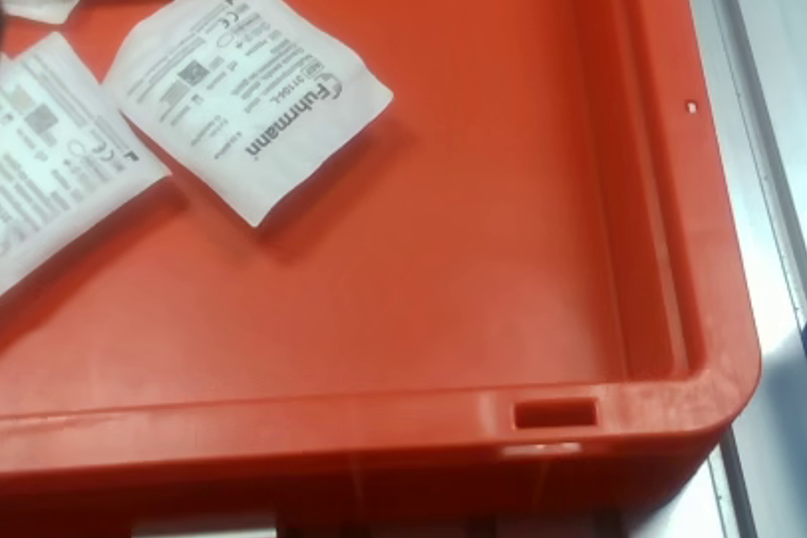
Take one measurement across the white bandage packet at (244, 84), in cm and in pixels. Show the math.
True span ≈ 6.7 cm
Edges: (179, 160), (301, 19)
Apparent span = √((301 - 179)² + (160 - 19)²) = 186 px
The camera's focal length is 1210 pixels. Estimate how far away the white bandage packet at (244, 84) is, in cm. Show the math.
Distance from the camera = focal length × true span / apparent span = 1210 × 6.7 / 186 = 43.6 cm
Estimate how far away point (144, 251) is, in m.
0.419
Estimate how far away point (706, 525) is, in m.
0.381
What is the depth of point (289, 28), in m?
0.429
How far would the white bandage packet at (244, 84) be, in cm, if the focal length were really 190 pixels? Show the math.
Distance from the camera = focal length × true span / apparent span = 190 × 6.7 / 186 = 6.8 cm
